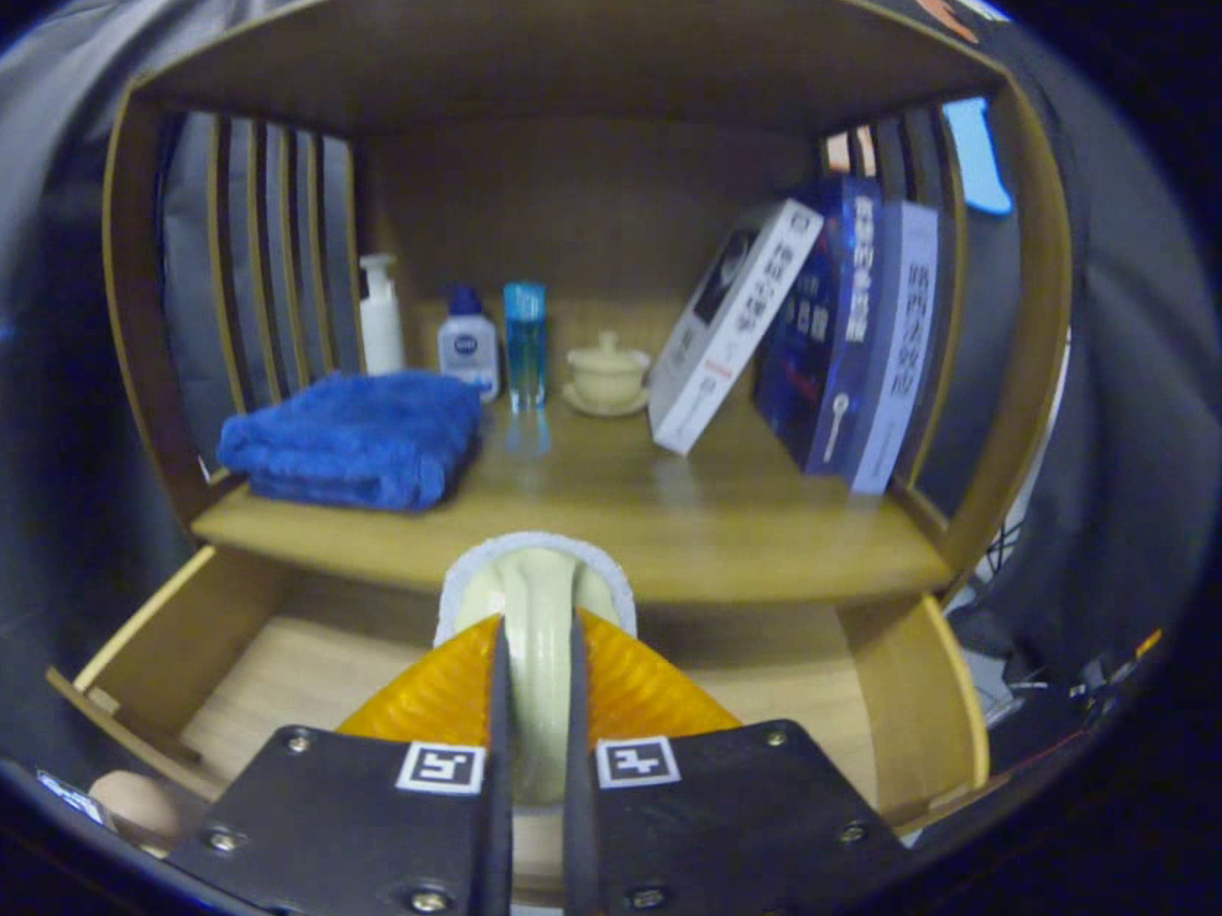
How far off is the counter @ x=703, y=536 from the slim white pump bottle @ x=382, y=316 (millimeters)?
389 mm
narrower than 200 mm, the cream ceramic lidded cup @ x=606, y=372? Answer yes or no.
yes
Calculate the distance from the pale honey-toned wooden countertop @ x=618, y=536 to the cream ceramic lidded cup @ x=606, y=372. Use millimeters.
196 mm
